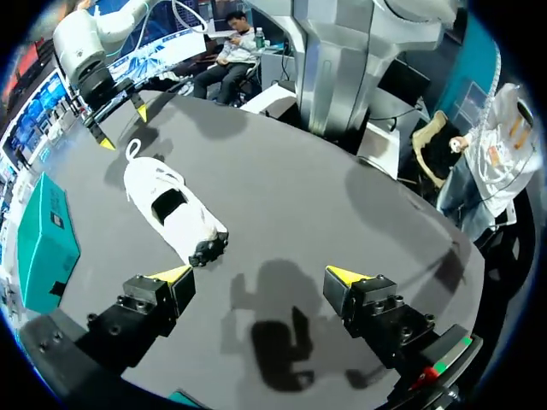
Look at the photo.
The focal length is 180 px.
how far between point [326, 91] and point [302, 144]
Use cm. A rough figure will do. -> 33 centimetres
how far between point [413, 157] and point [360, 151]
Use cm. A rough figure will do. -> 81 centimetres
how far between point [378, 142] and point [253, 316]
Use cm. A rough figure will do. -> 88 centimetres
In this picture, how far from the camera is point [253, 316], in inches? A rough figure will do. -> 9 inches
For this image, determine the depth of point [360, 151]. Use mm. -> 689 millimetres
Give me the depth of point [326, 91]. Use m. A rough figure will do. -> 0.54 metres
